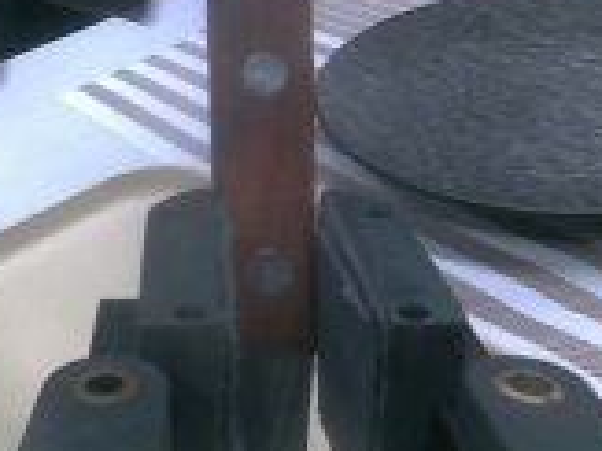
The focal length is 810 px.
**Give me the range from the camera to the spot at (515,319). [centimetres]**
The spot at (515,319) sits about 26.9 cm away.

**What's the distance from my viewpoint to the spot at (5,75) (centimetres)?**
It's about 47.9 cm away.

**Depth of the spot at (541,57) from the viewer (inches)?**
The spot at (541,57) sits about 15.7 in away.

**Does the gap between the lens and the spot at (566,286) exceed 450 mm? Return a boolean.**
False

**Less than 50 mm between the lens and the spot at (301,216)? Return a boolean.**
False

